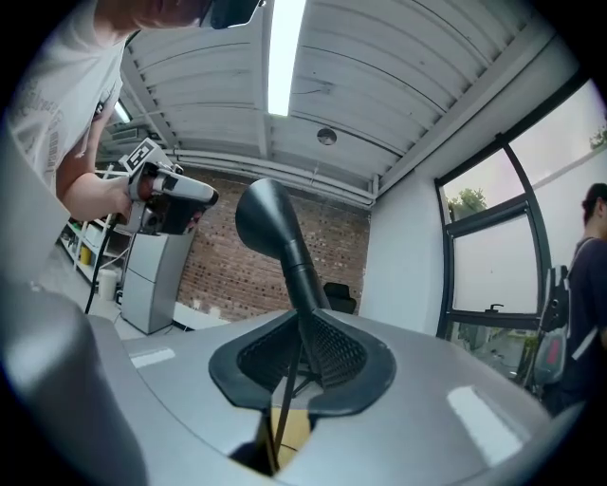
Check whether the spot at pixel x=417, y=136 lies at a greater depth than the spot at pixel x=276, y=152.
no
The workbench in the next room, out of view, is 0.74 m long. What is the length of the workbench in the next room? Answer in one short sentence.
The workbench in the next room is 0.74 m long.
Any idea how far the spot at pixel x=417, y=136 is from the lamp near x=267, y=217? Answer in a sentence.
The spot at pixel x=417, y=136 and the lamp near x=267, y=217 sit about 2.04m from each other.
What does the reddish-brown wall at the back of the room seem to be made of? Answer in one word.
Brick
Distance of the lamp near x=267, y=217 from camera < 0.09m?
no
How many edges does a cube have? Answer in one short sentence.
A cube has 12 edges.
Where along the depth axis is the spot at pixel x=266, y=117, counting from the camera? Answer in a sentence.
The spot at pixel x=266, y=117 has a depth from the camera of 1.33m.
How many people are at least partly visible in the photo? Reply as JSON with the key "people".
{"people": 2}
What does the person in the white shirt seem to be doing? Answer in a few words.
Holding up a handheld device
